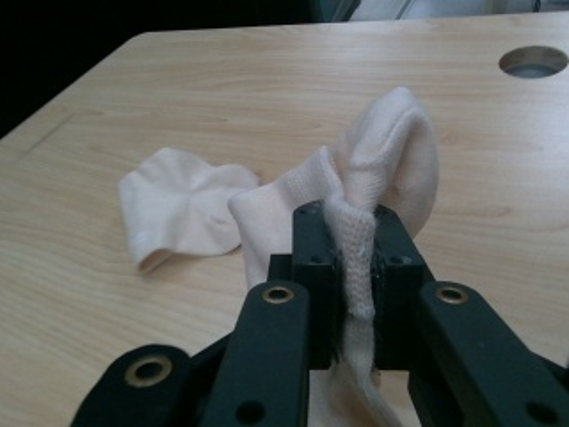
What's the depth of the point at (512, 107) in this frame in millimetres? Answer in JSON.

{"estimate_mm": 269}

Okay, how far behind the point at (402, 267) does the point at (210, 182) sit in millimetres? Answer in JSON.

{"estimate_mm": 207}

I need to know: is the point at (377, 41) over 200 millimetres from the camera? Answer in JSON.

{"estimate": true}

Tell which is farther away: the point at (100, 273) or the point at (285, 132). Answer in JSON.

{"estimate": "point at (285, 132)"}

